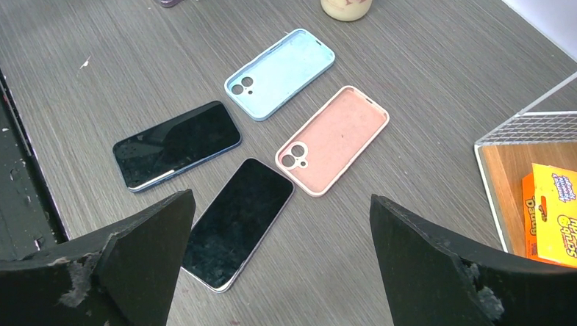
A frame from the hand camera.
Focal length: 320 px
Q: Along the viewing direction, how far away is the blue case located at (280, 73)? Use inches. Roughly is fine. Say it as you would aloud.
A: Seventeen inches.
Q: Guess how far the pink case located at (333, 139) is from the lens. Use inches. Roughly is fine. Say it as you would aloud.
A: Sixteen inches.
Q: camera to the surface at (547, 131) distance pls
Use inches. Roughly is fine. Say it as you would aloud.
A: Fifteen inches.
